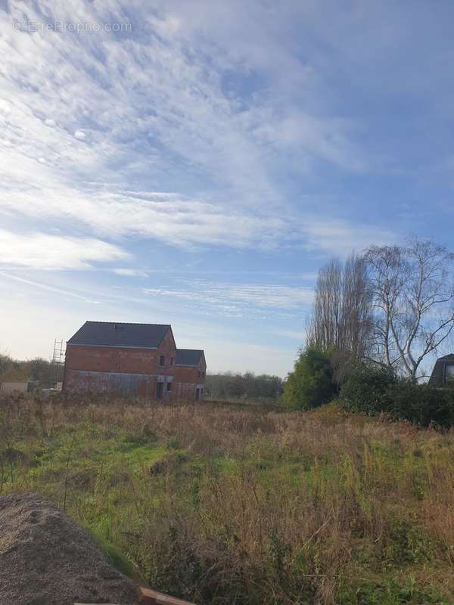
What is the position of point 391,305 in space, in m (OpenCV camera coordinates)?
(9.64, 0.20, 32.09)

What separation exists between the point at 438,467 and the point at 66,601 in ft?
20.2

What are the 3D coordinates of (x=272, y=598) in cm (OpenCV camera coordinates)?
(35, 229, 424)

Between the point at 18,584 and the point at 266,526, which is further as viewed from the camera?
the point at 266,526

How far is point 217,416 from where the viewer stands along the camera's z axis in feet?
56.2

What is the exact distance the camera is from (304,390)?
32750 millimetres

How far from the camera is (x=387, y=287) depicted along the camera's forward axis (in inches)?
1273

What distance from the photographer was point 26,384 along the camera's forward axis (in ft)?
122

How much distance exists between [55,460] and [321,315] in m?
33.6

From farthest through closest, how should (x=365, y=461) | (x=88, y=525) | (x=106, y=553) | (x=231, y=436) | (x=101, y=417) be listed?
1. (x=101, y=417)
2. (x=231, y=436)
3. (x=365, y=461)
4. (x=88, y=525)
5. (x=106, y=553)

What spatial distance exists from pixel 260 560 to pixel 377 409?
1896 cm

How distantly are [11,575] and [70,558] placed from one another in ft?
1.46

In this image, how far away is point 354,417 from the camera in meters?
19.7

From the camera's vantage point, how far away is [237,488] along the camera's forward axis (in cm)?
556

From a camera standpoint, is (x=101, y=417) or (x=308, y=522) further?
(x=101, y=417)

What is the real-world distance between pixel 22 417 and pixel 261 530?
40.0ft

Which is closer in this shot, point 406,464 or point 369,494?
point 369,494

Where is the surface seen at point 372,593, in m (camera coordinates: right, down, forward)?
(1.20, 2.39, 4.50)

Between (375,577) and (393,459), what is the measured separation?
5378 mm

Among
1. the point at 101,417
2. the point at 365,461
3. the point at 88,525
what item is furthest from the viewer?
the point at 101,417

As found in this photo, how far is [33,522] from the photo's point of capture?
4520mm

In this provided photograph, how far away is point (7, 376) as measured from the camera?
148ft

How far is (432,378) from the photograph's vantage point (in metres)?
28.1
